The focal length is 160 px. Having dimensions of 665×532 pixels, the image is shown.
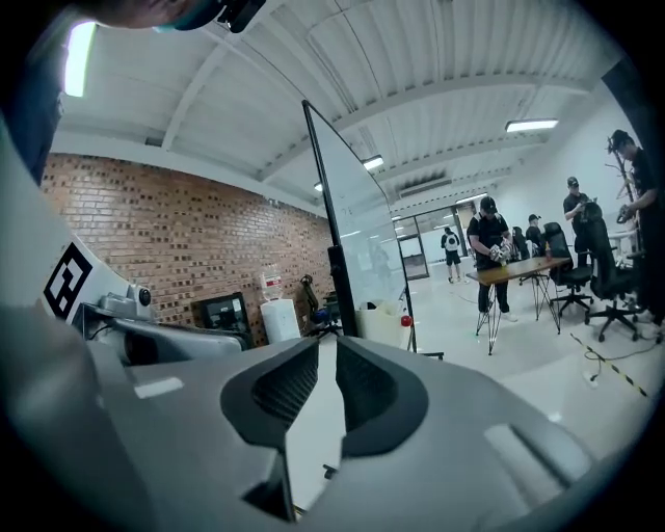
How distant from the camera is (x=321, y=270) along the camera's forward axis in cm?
275.1

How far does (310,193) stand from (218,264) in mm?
2147

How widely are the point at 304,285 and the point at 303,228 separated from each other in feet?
3.363

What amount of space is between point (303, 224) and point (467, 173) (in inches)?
143.74

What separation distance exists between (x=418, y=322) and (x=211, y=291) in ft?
7.818

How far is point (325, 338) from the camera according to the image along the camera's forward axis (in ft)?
6.434

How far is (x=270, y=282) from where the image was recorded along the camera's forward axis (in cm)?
157.6

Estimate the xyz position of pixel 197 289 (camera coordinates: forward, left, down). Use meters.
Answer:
(1.055, 1.127, 0.220)

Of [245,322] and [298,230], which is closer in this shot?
[245,322]

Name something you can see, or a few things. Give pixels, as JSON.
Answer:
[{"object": "board", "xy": [353, 223]}]

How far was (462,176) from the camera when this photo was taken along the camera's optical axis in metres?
2.646

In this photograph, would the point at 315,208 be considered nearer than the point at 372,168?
No

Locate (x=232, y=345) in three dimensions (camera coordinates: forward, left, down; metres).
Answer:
(0.089, 0.069, 0.057)

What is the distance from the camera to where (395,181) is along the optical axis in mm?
2863

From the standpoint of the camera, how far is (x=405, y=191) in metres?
3.044

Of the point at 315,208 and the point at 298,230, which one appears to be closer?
the point at 298,230

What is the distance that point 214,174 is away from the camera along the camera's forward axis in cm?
129.2

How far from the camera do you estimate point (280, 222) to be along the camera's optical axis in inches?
81.79
